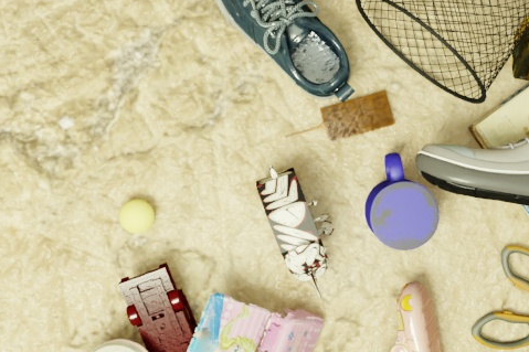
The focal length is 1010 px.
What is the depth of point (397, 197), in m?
1.148
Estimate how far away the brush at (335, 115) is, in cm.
120.8
